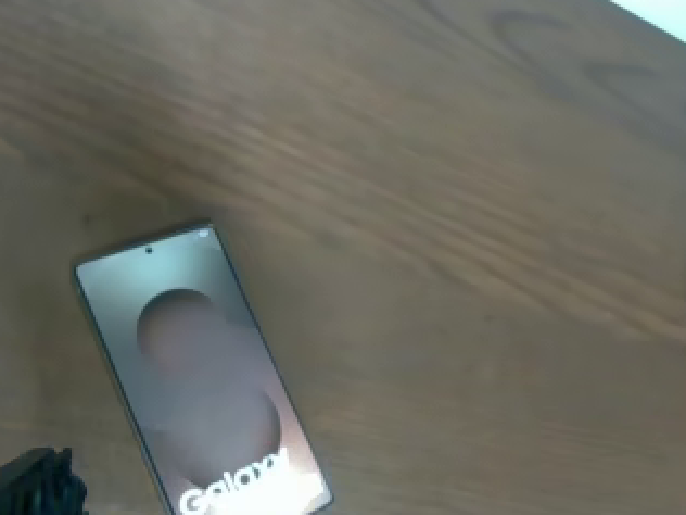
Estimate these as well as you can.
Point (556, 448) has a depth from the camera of 0.450 m.
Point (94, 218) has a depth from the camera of 0.376 m.
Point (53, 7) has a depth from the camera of 0.409 m.
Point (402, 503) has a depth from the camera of 0.392 m.
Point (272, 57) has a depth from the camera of 0.463 m.
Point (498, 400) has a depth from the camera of 0.443 m.
